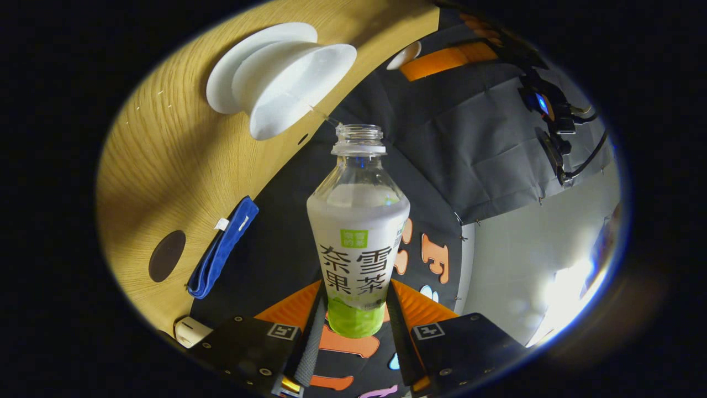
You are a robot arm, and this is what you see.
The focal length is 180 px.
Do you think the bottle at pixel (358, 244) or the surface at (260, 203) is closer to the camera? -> the bottle at pixel (358, 244)
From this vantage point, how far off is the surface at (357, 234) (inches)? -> roughly 2.9 inches
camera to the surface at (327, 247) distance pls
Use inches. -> roughly 3.3 inches
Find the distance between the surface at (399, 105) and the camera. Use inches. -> roughly 30.8 inches
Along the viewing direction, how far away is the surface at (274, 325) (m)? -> roughly 0.060 metres
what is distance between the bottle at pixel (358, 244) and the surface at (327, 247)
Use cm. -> roughly 1.7 centimetres
